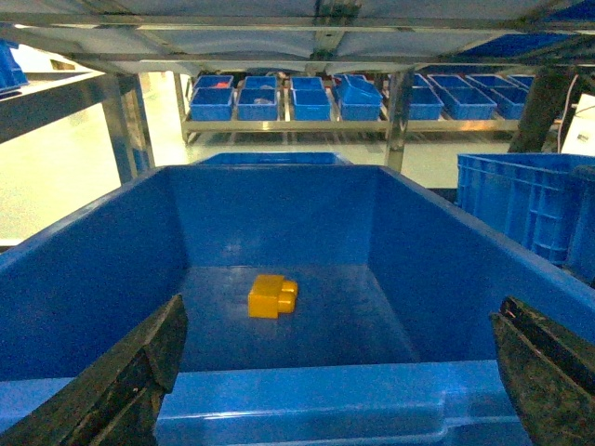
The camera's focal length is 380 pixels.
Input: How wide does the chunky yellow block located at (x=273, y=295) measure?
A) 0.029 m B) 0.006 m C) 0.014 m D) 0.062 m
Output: D
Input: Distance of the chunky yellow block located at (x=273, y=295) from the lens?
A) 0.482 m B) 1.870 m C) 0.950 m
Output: A
